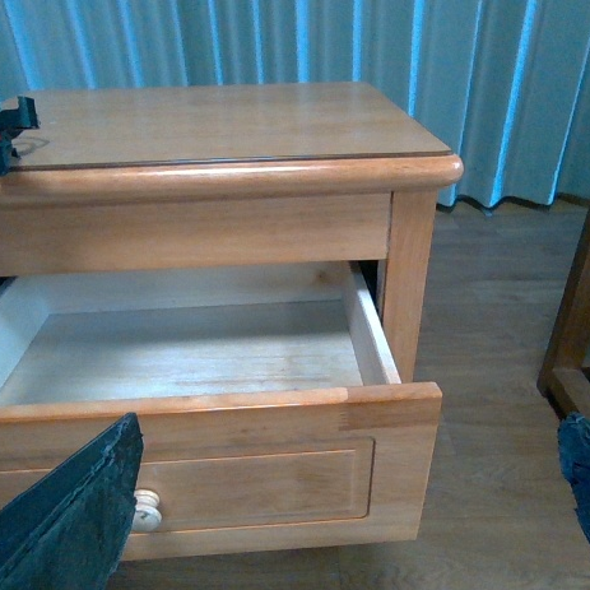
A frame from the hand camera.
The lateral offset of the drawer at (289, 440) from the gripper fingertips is 1.5 centimetres left.
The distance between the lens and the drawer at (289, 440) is 30.8 centimetres.
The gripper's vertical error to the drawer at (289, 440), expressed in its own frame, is 15.2 centimetres down.
